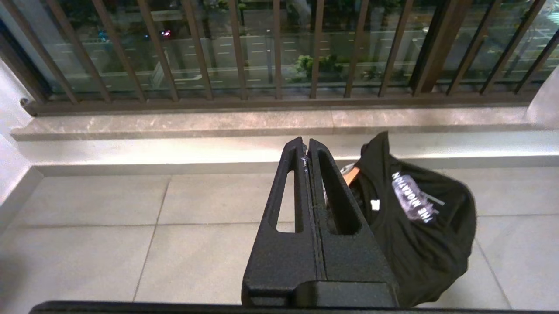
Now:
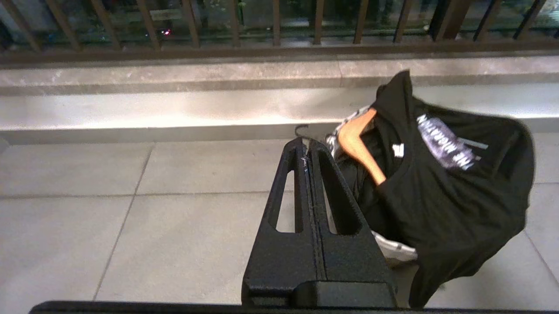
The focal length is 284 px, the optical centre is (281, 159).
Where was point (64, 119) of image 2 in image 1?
[94, 156]
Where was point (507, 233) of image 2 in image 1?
[453, 275]
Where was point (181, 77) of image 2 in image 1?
[197, 126]
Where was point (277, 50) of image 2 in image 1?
[279, 103]
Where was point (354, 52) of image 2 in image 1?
[345, 104]
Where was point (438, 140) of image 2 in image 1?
[407, 195]
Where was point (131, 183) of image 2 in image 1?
[153, 214]
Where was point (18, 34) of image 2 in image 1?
[56, 85]
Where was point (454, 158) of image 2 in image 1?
[418, 212]
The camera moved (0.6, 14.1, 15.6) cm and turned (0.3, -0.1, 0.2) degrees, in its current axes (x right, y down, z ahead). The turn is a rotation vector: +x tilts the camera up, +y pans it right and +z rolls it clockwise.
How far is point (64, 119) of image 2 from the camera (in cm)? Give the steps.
Same point in image 1: (94, 156)
Lens distortion: small
Corrected for the turn = (94, 156) rotated by (-0.3, 0.1, -0.2) degrees = (95, 158)
Shift in y = 158 - 119 = 39 px
Pixels from centre = 158 - 159 = -1 px
Depth = (focal length * move down - pixels from centre * move ahead) / shift = (284 * 14.1 - (-1) * 15.6) / 39 = (4004.4 - (-15.6)) / 39 = 4020 / 39 = 103.1 cm
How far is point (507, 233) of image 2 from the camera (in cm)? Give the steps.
Same point in image 1: (453, 275)
Lens distortion: small
Corrected for the turn = (453, 275) rotated by (-0.3, 0.1, -0.2) degrees = (454, 276)
Shift in x = 454 - 507 = -53 px
Pixels from centre = 454 - 281 = 173 px
Depth = (focal length * move right - pixels from centre * move ahead) / shift = (284 * 0.6 - 173 * 15.6) / (-53) = (170.4 - 2698.8) / (-53) = -2528.4 / (-53) = 47.7 cm
